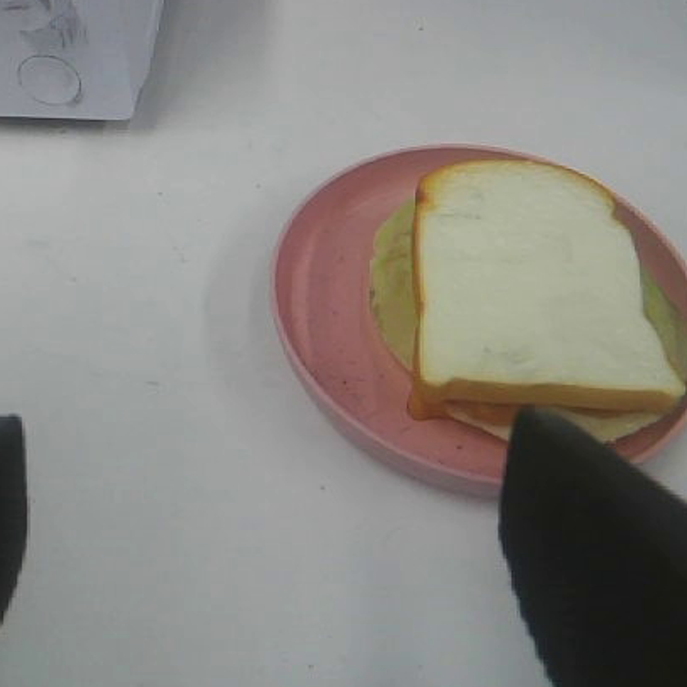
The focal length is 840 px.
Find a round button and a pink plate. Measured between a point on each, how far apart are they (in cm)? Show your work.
Round button: pixel (49, 80), depth: about 49.6 cm
Pink plate: pixel (345, 367), depth: about 41.5 cm
Difference across the image: about 22.9 cm
Depth difference = 49.6 - 41.5 = 8.1 cm
Straight-line distance = sqrt(difference across the image^2 + depth difference^2) = sqrt(22.9^2 + 8.1^2) = 24.3 cm
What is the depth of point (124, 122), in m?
0.542
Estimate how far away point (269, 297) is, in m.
0.419
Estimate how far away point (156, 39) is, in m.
0.570
